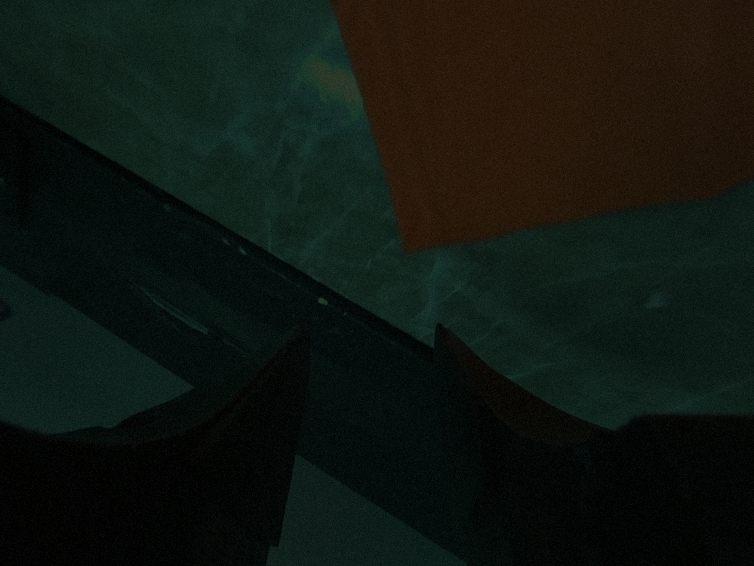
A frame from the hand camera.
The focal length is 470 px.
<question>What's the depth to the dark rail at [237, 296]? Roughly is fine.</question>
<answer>26 cm.</answer>
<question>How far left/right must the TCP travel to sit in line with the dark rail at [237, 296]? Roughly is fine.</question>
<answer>Close to 8 cm left.</answer>
